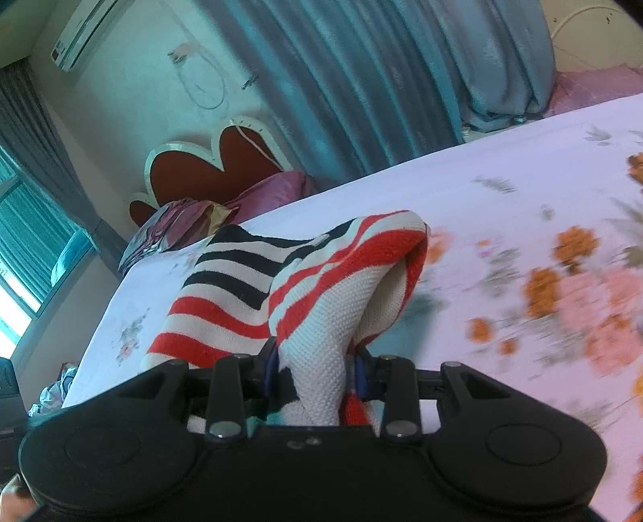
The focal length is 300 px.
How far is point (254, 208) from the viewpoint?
61.72 inches

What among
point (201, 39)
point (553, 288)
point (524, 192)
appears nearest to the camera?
point (553, 288)

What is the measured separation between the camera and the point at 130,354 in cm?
50.1

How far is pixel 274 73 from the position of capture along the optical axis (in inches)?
48.23

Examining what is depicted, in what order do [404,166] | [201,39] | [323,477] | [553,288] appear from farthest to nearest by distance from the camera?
[201,39]
[404,166]
[553,288]
[323,477]

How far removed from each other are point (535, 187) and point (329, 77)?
4.086ft

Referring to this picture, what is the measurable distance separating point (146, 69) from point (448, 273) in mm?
2000

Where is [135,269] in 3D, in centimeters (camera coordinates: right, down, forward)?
(-51.8, -0.9, 75.6)

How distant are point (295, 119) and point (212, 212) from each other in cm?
69.4

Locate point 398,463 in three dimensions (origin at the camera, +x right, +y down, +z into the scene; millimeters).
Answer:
(16, 36, 47)

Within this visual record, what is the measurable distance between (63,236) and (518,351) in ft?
10.62

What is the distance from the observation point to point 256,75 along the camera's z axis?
123.5cm

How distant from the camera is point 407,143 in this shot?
1.35 m

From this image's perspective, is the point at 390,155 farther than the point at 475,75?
Yes

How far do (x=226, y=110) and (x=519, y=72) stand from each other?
151.8 centimetres

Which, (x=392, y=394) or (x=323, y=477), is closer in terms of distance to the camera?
(x=323, y=477)

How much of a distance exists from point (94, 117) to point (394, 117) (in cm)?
207.0

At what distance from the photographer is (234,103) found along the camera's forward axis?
1418 mm

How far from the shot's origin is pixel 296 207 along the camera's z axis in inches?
22.35

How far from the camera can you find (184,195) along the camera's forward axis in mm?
1847

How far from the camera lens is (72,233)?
2.08 metres

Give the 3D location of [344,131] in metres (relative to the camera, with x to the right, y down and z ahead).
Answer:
(0.155, -0.726, 1.405)

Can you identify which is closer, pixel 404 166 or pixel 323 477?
pixel 323 477
